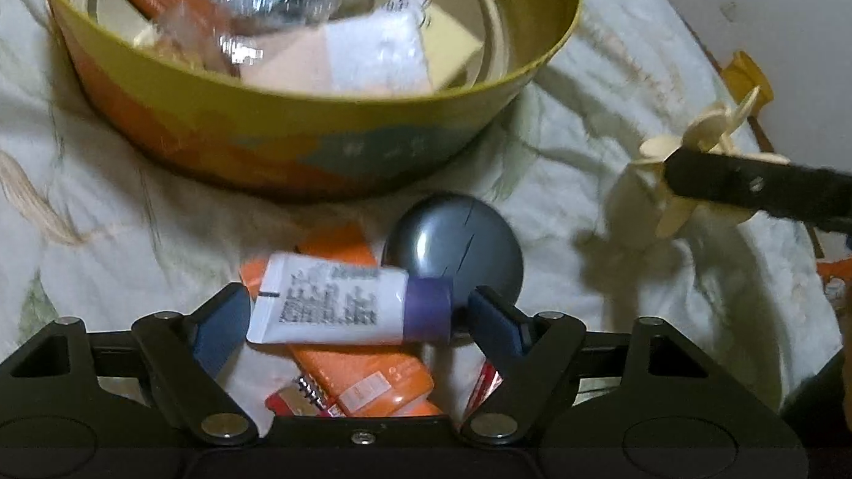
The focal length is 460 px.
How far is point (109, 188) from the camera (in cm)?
16.8
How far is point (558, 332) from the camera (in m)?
0.090
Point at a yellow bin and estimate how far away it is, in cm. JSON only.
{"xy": [216, 128], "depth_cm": 14.2}
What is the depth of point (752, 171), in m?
0.119
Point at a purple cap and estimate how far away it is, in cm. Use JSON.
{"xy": [427, 316], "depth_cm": 14.6}
